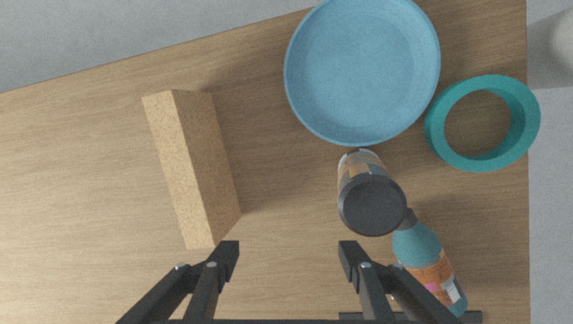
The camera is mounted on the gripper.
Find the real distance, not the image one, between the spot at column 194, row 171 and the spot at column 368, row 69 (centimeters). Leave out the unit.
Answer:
22.9
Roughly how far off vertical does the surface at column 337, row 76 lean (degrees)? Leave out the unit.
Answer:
90
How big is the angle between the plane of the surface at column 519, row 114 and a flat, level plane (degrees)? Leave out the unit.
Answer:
90
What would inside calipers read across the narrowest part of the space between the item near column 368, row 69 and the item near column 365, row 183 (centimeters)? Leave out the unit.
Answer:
0.5
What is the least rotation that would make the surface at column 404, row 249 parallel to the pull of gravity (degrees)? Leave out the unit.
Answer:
46
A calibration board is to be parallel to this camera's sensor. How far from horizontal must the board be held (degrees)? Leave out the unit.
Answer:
17
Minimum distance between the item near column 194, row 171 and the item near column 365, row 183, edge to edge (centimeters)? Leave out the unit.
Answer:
14.7
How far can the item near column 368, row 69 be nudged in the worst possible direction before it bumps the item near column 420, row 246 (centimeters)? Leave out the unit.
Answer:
8.6
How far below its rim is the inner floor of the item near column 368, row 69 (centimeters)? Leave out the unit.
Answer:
1.7
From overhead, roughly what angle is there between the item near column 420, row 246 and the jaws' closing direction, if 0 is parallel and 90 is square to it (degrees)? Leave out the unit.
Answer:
62
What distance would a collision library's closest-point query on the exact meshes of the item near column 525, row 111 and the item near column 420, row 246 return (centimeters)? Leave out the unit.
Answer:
6.5
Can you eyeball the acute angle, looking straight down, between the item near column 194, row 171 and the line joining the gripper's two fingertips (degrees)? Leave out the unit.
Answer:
78
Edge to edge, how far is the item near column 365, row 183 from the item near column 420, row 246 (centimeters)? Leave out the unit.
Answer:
3.7
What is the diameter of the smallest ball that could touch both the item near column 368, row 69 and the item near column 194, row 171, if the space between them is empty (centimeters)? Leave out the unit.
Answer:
10.4
